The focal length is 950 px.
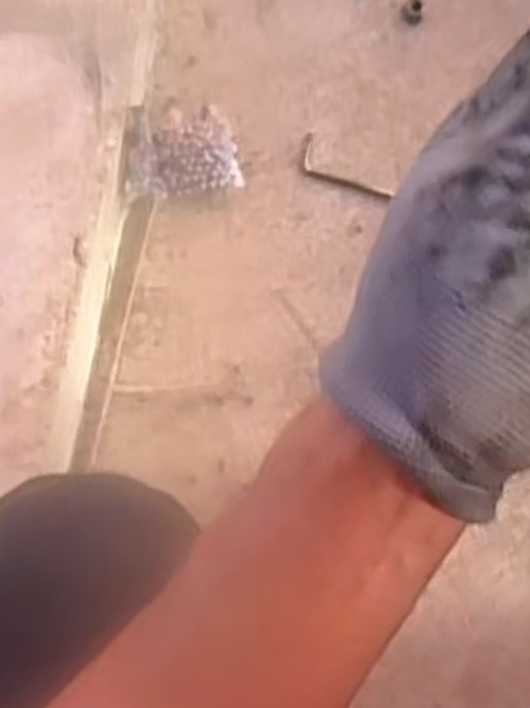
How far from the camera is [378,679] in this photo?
2.249 feet

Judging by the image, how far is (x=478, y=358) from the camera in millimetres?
243

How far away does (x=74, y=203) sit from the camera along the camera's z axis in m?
0.568

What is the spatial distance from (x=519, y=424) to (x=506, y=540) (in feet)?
1.564

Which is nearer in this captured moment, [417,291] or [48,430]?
[417,291]

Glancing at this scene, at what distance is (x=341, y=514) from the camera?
0.265 metres

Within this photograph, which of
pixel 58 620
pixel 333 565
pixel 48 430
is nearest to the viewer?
pixel 333 565

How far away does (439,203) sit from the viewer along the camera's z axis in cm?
23.8

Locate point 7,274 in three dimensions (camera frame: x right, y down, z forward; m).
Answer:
(-0.145, -0.044, 0.546)

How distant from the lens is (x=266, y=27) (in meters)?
0.708

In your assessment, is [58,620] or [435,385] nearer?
[435,385]

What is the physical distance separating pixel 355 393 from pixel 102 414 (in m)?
0.453

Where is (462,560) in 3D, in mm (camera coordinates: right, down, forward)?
(148, 155, 698)

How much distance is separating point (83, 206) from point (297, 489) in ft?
1.129

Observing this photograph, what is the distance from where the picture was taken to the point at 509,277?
233mm

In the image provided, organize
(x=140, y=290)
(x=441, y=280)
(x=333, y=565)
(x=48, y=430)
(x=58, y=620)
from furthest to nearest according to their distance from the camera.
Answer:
(x=140, y=290)
(x=48, y=430)
(x=58, y=620)
(x=333, y=565)
(x=441, y=280)

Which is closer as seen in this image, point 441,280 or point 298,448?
point 441,280

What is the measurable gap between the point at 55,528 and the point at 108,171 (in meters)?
0.255

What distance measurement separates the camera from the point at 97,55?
59.9 cm

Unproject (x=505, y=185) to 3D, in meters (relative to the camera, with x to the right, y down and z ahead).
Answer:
(0.058, -0.041, 0.229)

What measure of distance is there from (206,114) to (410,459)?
492mm

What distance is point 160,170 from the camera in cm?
68.9

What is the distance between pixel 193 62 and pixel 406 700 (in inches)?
19.38
